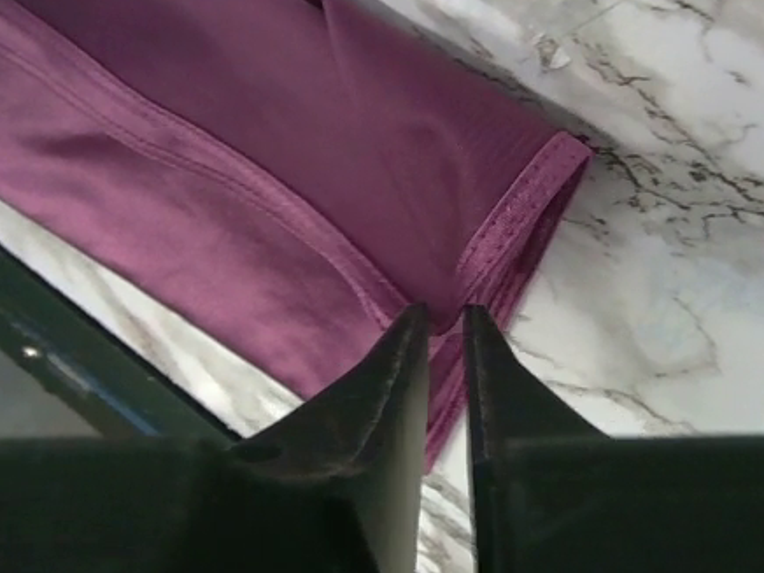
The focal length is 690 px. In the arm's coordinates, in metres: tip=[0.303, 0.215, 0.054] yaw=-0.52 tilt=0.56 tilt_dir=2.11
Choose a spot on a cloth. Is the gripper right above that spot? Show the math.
Cloth: at (261, 151)
Spot straight below the gripper: (469, 292)
Error right in the image ~ -0.084 m
Error up in the image ~ 0.005 m
Image right, in the arm's axes = (cos(yaw), sin(yaw)) = (cos(-0.52), sin(-0.52)) = (0.868, -0.497)
Image up, in the arm's axes = (-sin(yaw), cos(yaw)) = (0.497, 0.868)
Move = error right * image right + error up * image up = -0.084 * (0.868, -0.497) + 0.005 * (0.497, 0.868) = (-0.070, 0.046) m
New position = tip + move = (0.303, 0.215) + (-0.070, 0.046) = (0.233, 0.261) m
Length of the move = sqrt((-0.070)**2 + 0.046**2) = 0.084 m
Lined up (within 0.02 m)? 0.084 >= 0.02, so no
